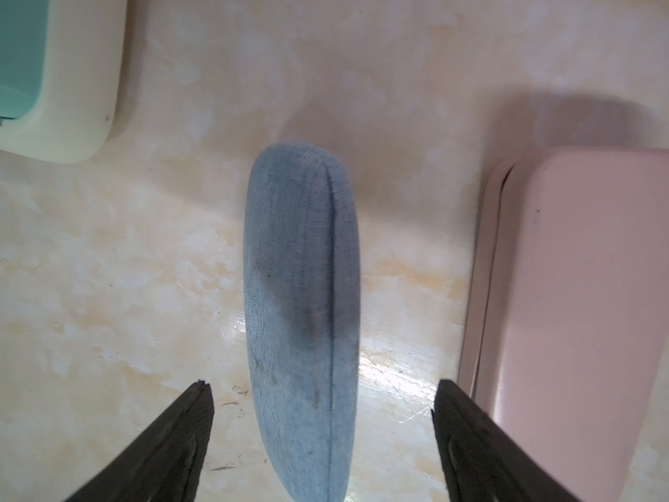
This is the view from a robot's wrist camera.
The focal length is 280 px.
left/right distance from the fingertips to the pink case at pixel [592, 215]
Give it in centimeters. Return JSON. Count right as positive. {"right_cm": 10.2}
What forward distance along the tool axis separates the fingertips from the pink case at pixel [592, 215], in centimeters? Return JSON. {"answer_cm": 3.4}
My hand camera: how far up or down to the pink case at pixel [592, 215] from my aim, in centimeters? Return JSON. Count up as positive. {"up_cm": 5.0}
